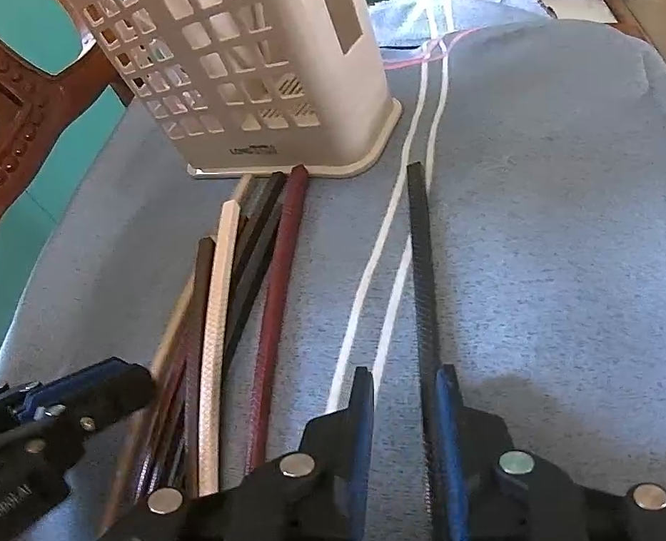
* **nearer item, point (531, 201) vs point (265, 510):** point (265, 510)
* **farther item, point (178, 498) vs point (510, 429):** point (510, 429)
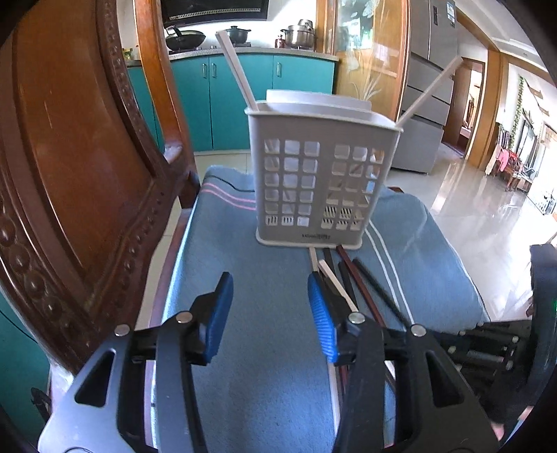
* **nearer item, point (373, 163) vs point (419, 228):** point (373, 163)
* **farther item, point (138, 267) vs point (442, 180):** point (442, 180)
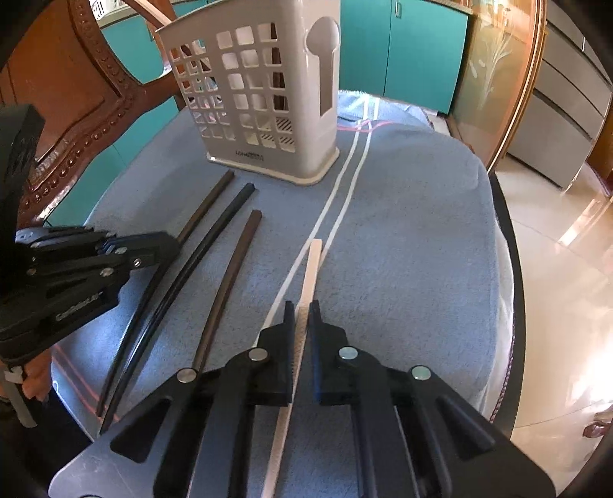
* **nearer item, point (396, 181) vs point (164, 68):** point (396, 181)
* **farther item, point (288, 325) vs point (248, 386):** point (288, 325)
